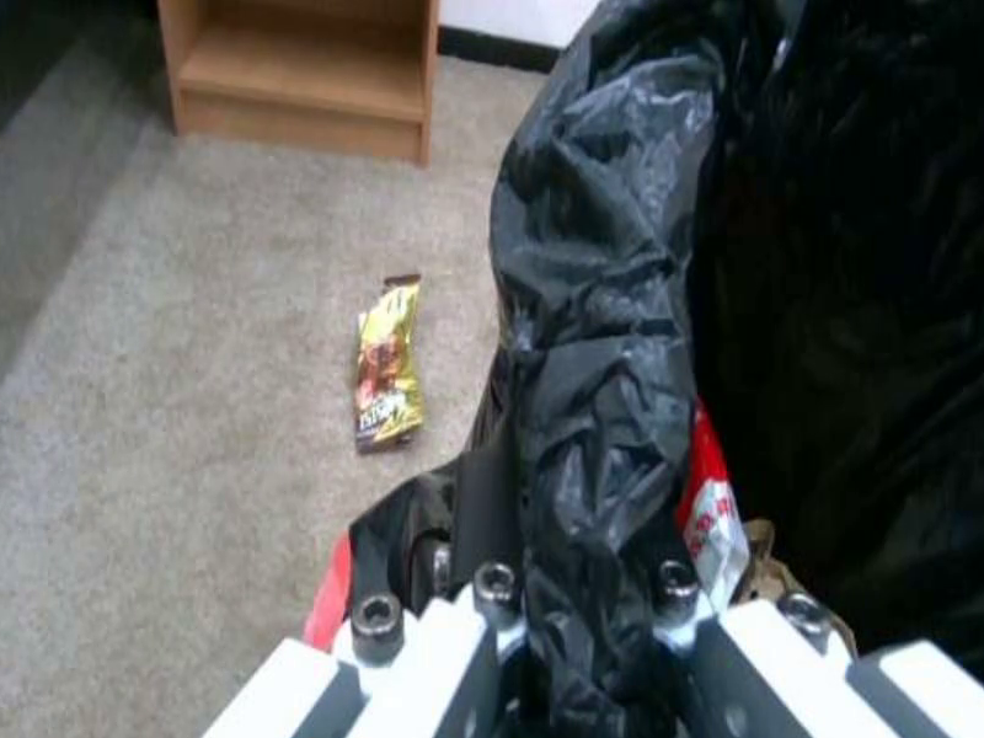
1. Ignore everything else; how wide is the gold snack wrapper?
70 millimetres
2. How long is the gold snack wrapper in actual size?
178 millimetres
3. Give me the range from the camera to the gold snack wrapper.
682 millimetres
